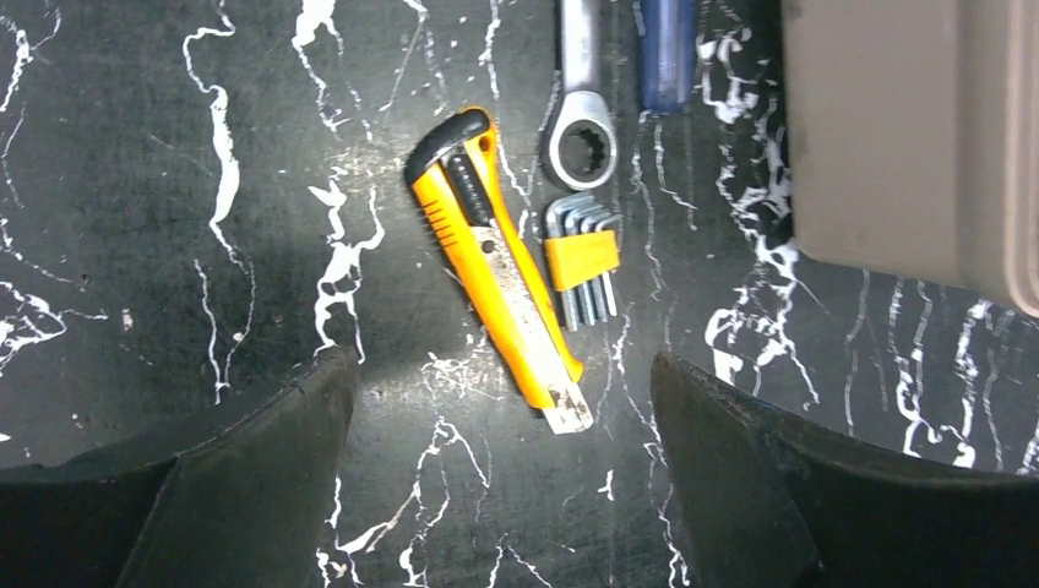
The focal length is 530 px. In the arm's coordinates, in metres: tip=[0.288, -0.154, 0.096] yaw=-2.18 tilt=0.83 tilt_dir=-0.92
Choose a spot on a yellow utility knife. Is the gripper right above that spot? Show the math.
Yellow utility knife: pixel (452, 162)
Spot straight below the gripper: (443, 322)
Error right in the image ≈ 0.001 m
Error up in the image ≈ 0.064 m
Image right, in the arm's axes = (cos(yaw), sin(yaw)) = (cos(-2.18), sin(-2.18)) = (-0.572, -0.820)
Image up, in the arm's axes = (-sin(yaw), cos(yaw)) = (0.820, -0.572)
Move = error right × image right + error up × image up = 0.001 × (-0.572, -0.820) + 0.064 × (0.820, -0.572) = (0.052, -0.037) m
Target = tip + move = (0.288, -0.154) + (0.052, -0.037) = (0.340, -0.191) m
Length of the move = √(0.052² + (-0.037)²) = 0.064 m
Lined up (within 0.02 m)? 0.064 ≥ 0.02, so no
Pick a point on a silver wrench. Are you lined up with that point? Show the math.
Silver wrench: pixel (582, 137)
Spot straight below the gripper: (443, 322)
Error right in the image ≈ 0.062 m
Error up in the image ≈ 0.080 m
Image right, in the arm's axes = (cos(yaw), sin(yaw)) = (cos(-2.18), sin(-2.18)) = (-0.572, -0.820)
Image up, in the arm's axes = (-sin(yaw), cos(yaw)) = (0.820, -0.572)
Move = error right × image right + error up × image up = 0.062 × (-0.572, -0.820) + 0.080 × (0.820, -0.572) = (0.030, -0.097) m
Target = tip + move = (0.288, -0.154) + (0.030, -0.097) = (0.318, -0.251) m
Length of the move = √(0.030² + (-0.097)²) = 0.102 m
Lined up (within 0.02 m)? 0.102 ≥ 0.02, so no
